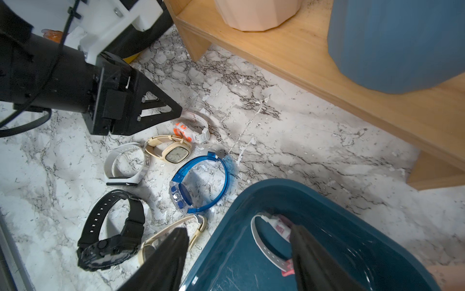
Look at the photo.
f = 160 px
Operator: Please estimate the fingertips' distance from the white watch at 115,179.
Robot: 0.216 m
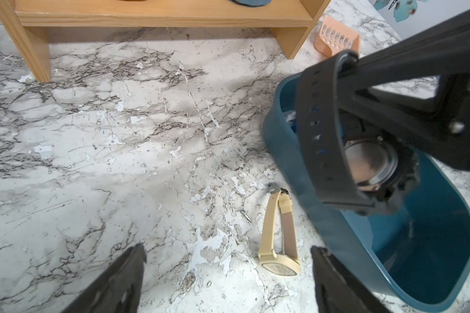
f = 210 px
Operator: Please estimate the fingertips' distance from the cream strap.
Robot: 0.162 m
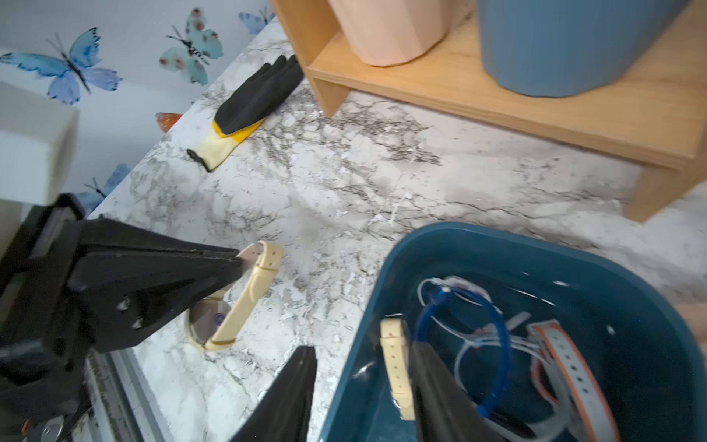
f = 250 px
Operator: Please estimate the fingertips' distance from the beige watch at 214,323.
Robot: 0.116 m
